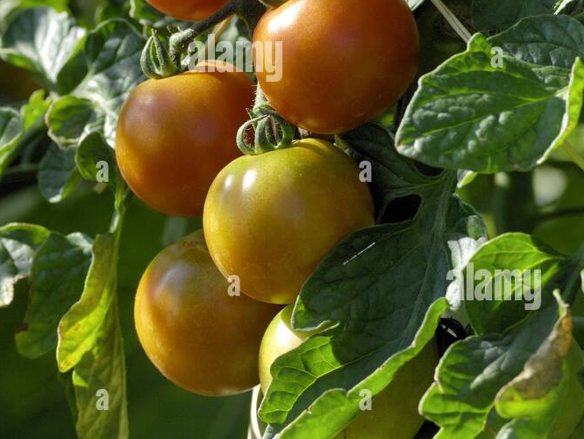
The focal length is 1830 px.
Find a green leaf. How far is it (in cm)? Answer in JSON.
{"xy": [497, 393], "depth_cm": 37.7}
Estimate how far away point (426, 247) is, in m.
0.41
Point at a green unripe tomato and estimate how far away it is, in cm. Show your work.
Pixel: (382, 406)
Edge pixels: (262, 345), (416, 430)
Size in pixels = √((416 - 262)² + (430 - 345)²) = 176 px
Actual size ≈ 4.0 cm
Distance from the camera = focal length · actual size / size in pixels = 1830 · 4.0 / 176 = 41.6 cm
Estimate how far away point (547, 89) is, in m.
0.38
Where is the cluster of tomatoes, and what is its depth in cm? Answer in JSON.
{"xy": [294, 180], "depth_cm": 41.2}
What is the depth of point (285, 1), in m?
0.42
